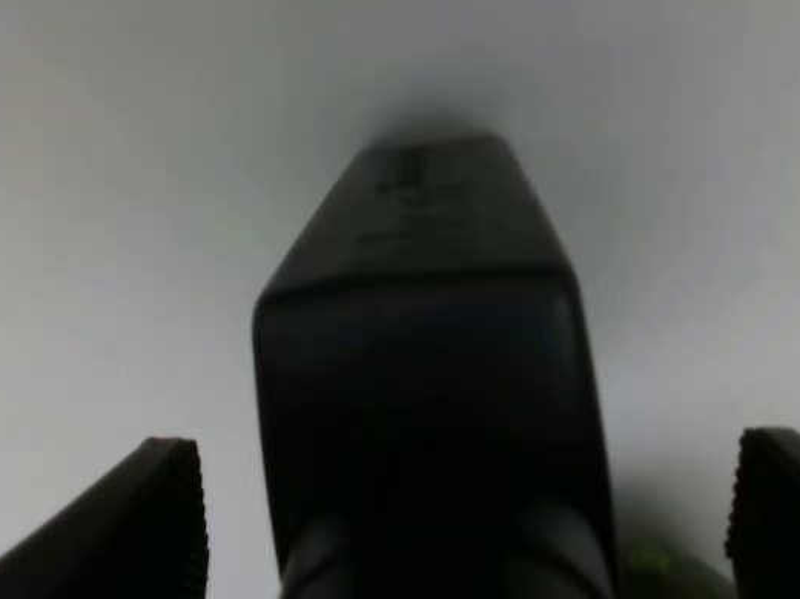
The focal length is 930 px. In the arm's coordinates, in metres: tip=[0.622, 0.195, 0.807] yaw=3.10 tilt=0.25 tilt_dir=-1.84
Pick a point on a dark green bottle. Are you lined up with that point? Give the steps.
Dark green bottle: pixel (427, 307)
Where the gripper would land: (441, 329)
Error right in the picture ≈ -0.006 m
Error up in the picture ≈ 0.028 m
Picture right, in the arm's axes = (cos(yaw), sin(yaw)) = (cos(3.10), sin(3.10)) = (-0.999, 0.042)
Picture up, in the arm's axes = (-sin(yaw), cos(yaw)) = (-0.042, -0.999)
Move = error right × picture right + error up × picture up = -0.006 × (-0.999, 0.042) + 0.028 × (-0.042, -0.999) = (0.005, -0.028) m
Goal = tip + move = (0.622, 0.195) + (0.005, -0.028) = (0.627, 0.167) m
Distance to move = √(0.005² + (-0.028)²) = 0.028 m
Lined up (within 0.02 m)? 0.028 ≥ 0.02, so no
